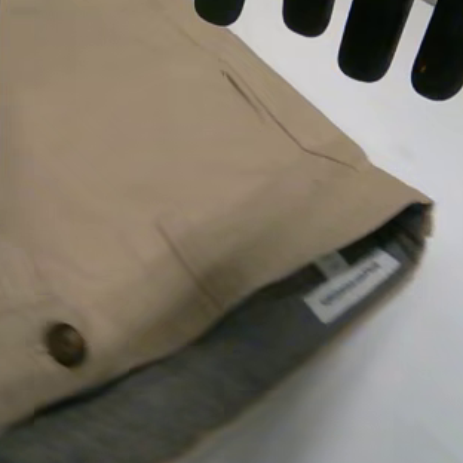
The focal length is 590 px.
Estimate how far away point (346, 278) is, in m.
0.32
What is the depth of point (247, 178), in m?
0.35
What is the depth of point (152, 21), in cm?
45.4
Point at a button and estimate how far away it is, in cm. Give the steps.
Location: (66, 345)
Endpoints: (49, 329), (82, 361)
Apparent size = √((82 - 49)² + (361 - 329)²) = 46 px
True size ≈ 2.0 cm
Distance = focal length · true size / apparent size = 590 · 2.0 / 46 = 25.7 cm
